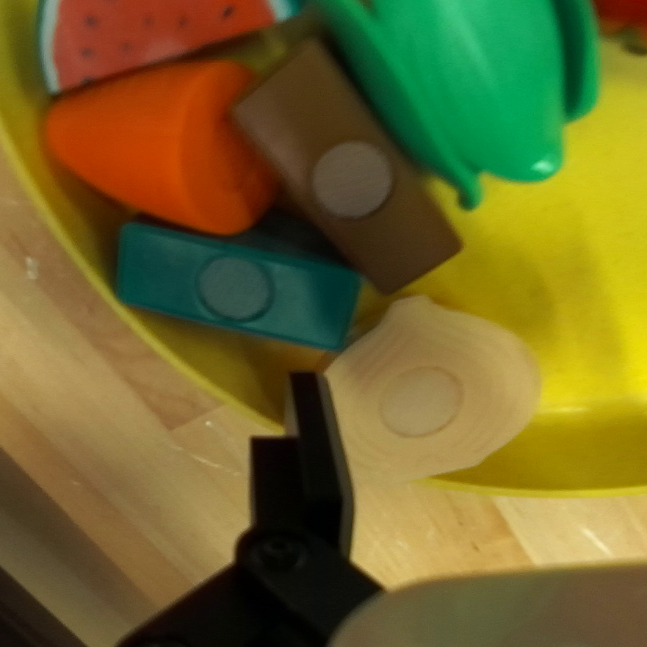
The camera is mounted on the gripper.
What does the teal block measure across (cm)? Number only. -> 2.1
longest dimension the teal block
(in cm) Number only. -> 5.1
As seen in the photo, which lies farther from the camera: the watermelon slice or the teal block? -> teal block
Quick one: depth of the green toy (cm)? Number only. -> 13.7
